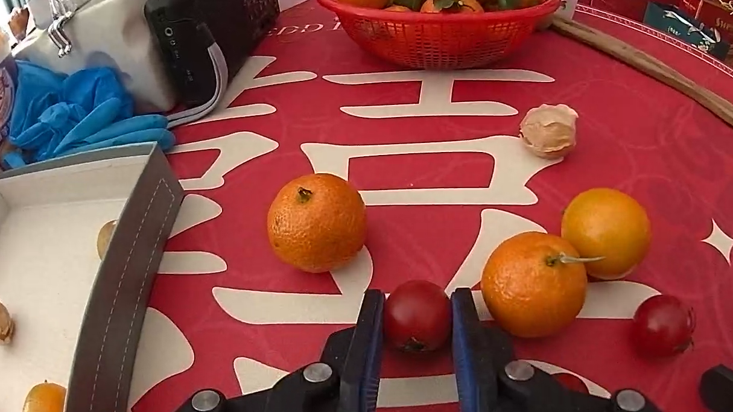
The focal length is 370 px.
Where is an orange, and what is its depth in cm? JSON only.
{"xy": [315, 218], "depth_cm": 12.1}
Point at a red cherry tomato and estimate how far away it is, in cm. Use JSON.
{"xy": [419, 307], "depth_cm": 10.6}
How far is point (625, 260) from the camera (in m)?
0.11
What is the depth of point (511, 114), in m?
0.20
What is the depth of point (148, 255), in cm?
13.0
